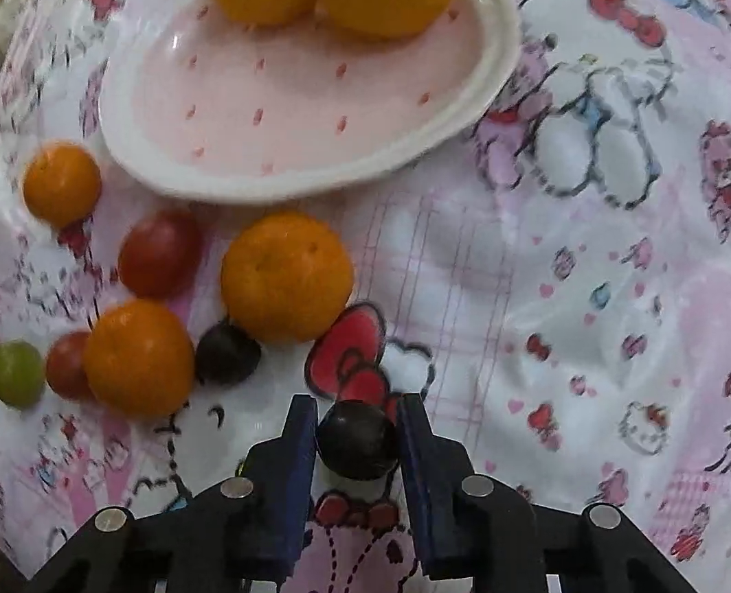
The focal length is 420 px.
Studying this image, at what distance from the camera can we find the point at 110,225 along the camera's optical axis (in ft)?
0.568

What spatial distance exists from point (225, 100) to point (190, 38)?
0.060 m

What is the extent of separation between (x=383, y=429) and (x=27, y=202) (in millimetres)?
196

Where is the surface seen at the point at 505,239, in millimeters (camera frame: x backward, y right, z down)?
(-140, 48, -20)

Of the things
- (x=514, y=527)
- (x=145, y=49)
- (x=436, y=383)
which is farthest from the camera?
(x=145, y=49)

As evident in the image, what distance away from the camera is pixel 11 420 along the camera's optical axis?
148 millimetres

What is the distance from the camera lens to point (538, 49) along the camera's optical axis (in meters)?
0.151

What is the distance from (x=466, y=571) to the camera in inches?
2.52

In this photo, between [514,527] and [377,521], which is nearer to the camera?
[514,527]

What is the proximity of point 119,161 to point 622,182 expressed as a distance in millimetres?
193

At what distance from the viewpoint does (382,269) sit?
0.487ft

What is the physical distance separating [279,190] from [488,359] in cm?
8.7

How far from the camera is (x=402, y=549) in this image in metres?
0.114

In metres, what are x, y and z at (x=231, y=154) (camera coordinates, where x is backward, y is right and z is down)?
(-0.166, -0.056, -0.060)

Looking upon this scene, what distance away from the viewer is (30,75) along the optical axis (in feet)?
0.619

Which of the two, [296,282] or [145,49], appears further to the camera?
[145,49]

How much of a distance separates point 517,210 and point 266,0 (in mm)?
151

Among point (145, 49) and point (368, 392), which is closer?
point (368, 392)

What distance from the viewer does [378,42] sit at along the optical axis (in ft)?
0.581

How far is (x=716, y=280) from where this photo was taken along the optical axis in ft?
0.414

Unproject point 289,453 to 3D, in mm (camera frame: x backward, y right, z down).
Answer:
(-90, -17, 35)

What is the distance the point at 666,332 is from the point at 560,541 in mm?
94

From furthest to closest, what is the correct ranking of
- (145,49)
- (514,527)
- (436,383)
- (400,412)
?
(145,49), (436,383), (400,412), (514,527)
